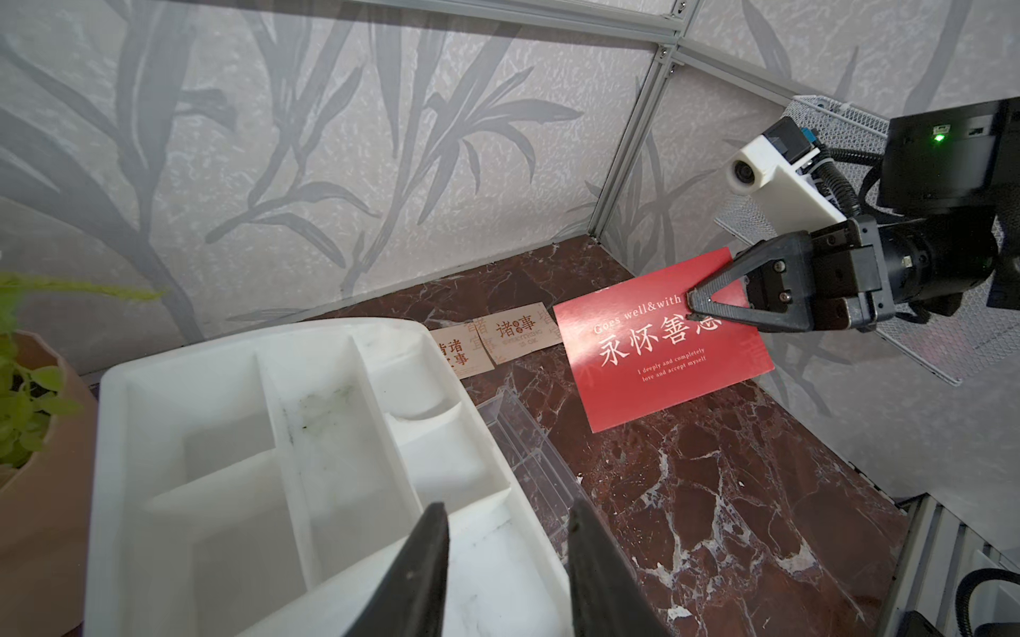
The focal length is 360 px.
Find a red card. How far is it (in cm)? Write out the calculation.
Location: (649, 359)
Opposite edges: (572, 370), (719, 320)
Size in the image = √((719 - 572)² + (370 - 320)²) = 155 px
True size ≈ 11.9 cm
Distance = focal length × true size / size in the image = 360 × 11.9 / 155 = 27.6 cm
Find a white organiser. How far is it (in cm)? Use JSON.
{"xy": [281, 441], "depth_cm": 18.0}
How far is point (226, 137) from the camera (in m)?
0.385
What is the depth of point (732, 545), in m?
0.449
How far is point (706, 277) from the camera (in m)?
0.276
